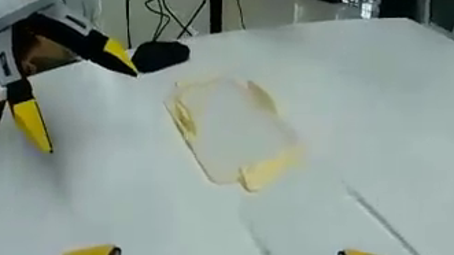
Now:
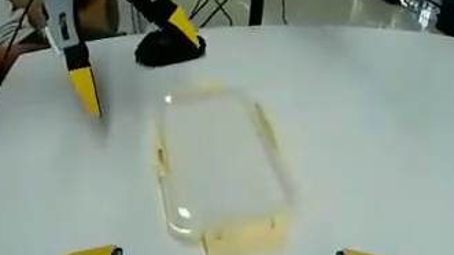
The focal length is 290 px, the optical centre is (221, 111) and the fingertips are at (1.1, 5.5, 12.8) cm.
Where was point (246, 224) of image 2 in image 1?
[268, 160]
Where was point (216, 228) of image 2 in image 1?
[248, 165]
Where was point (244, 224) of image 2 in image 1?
[266, 160]
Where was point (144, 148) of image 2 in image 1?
[167, 125]
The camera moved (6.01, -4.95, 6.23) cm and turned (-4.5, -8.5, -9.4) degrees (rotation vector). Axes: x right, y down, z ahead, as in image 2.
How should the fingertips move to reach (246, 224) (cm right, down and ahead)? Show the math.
Match in image 1: (268, 160)
Lens distortion: too large to triangulate
Depth: about 20.9 cm
Right of the camera: about 1.9 cm
Down from the camera: about 8.6 cm
Offset = (right, down, depth) - fingertips = (1.9, 8.6, 20.9) - (1.1, 5.5, 12.8) = (0.8, 3.1, 8.1) cm
Would closing now pinch that exact spot? no
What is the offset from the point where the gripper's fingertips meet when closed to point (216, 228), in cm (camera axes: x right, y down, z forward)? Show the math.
Match in image 1: (248, 165)
Lens distortion: too large to triangulate
Depth: about 20.6 cm
Right of the camera: about -0.4 cm
Down from the camera: about 8.8 cm
Offset = (right, down, depth) - fingertips = (-0.4, 8.8, 20.6) - (1.1, 5.5, 12.8) = (-1.5, 3.3, 7.8) cm
Would closing now pinch that exact spot? no
